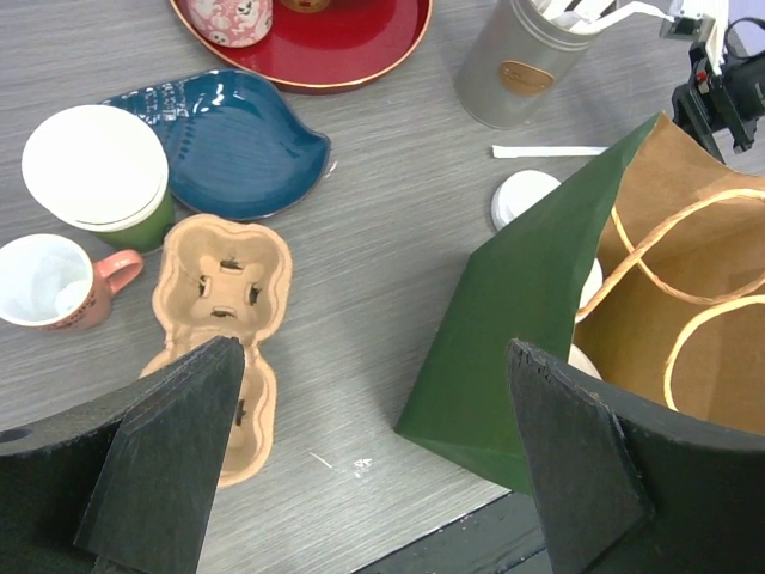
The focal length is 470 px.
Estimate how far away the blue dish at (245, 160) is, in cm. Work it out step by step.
Real span ≈ 16.3 cm
Edge pixels: (184, 79), (283, 208)
Span in the image = √((283 − 184)² + (208 − 79)²) = 163 px
Depth = focal length × real span ÷ span in the image = 470 × 16.3 ÷ 163 = 47.0 cm
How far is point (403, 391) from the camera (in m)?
0.463
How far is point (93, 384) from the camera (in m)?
0.403
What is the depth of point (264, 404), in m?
0.369
